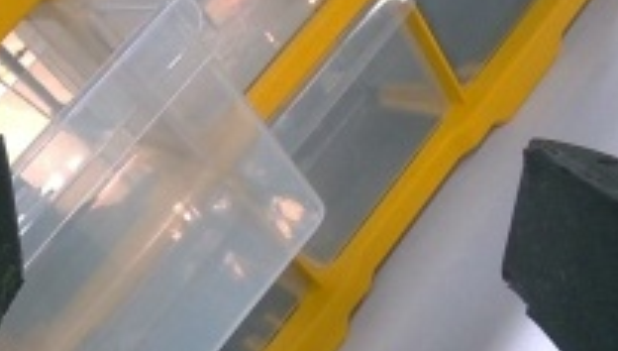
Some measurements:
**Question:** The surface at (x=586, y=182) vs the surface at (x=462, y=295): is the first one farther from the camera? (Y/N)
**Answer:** N.

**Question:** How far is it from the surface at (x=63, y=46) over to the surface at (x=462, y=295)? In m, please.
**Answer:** 0.197

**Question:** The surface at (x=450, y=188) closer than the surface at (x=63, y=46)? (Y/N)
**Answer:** N.

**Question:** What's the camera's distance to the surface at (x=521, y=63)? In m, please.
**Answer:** 0.355

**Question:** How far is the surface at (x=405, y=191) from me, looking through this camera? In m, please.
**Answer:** 0.325

